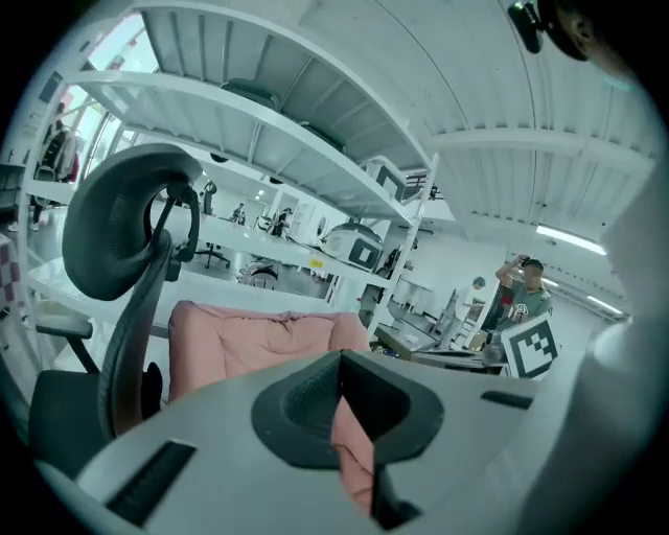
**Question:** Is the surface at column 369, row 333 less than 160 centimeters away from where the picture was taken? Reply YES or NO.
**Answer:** YES

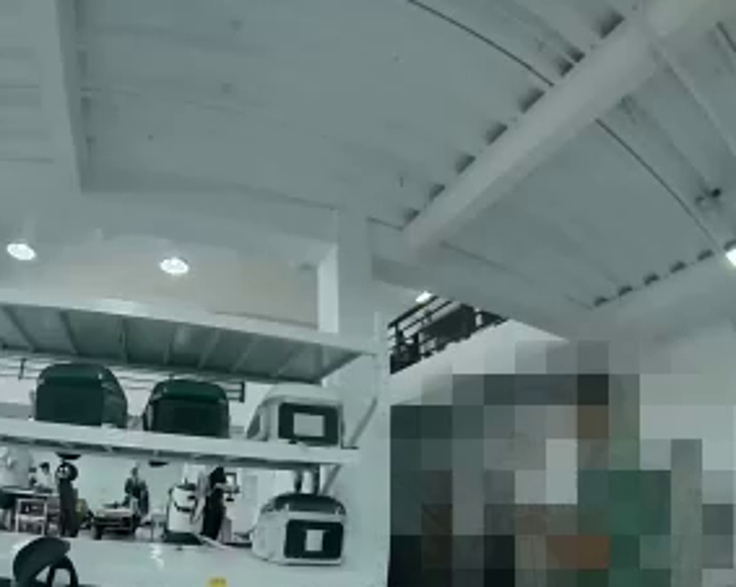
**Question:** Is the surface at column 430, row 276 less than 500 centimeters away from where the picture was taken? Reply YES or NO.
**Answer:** YES

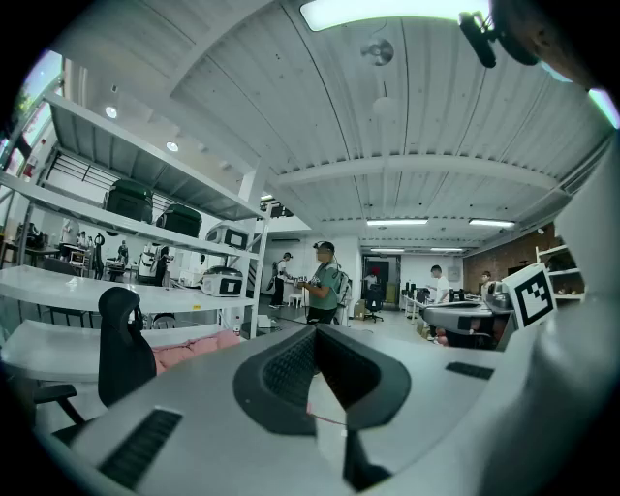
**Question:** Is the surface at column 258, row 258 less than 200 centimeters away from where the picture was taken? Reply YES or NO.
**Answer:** YES

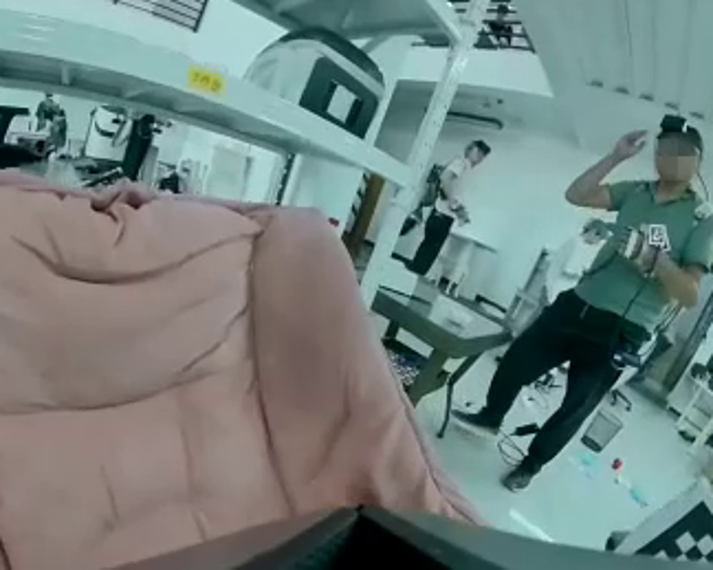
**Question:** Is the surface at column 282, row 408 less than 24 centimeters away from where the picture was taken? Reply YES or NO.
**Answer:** NO

